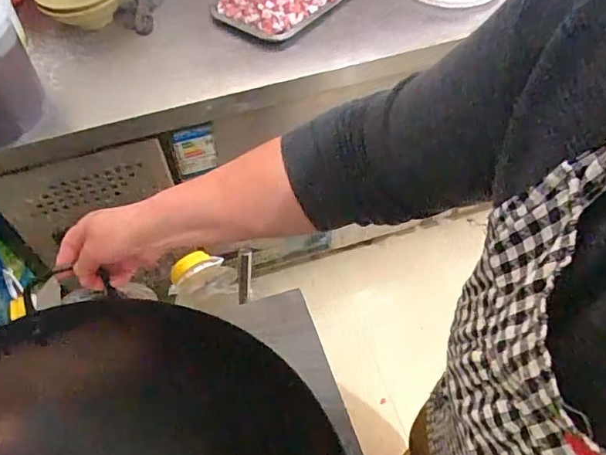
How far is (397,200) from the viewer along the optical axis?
401 millimetres

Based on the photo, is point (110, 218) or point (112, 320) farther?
point (112, 320)

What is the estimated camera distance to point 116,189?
95.8cm

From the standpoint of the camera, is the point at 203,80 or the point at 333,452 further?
the point at 203,80

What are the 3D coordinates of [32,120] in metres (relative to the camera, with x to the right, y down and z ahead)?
(-0.439, -0.174, 0.778)

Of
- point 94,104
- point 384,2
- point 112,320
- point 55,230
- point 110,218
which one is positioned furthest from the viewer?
point 384,2

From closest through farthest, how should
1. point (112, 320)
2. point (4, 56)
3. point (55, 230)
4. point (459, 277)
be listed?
point (112, 320)
point (4, 56)
point (55, 230)
point (459, 277)

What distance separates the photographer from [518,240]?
25.7 centimetres

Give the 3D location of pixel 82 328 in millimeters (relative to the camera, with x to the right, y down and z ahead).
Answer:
(-239, 110, 515)

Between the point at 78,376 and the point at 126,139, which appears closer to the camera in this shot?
the point at 78,376

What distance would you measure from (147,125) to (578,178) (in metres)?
0.743

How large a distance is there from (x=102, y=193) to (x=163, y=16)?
1.229ft

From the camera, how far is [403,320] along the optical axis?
1363 millimetres

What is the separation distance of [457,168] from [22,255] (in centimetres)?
104.4

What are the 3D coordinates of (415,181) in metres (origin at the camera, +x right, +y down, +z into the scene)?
(0.086, -0.035, 0.383)

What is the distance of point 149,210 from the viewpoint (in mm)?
437

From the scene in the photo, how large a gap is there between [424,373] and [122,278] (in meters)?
1.041

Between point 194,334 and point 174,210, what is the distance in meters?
0.161

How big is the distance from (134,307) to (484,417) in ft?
1.216

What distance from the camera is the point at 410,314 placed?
4.473 ft

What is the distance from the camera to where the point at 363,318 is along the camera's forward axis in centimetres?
136.0

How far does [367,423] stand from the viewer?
1.290m

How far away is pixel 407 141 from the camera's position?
1.203 ft
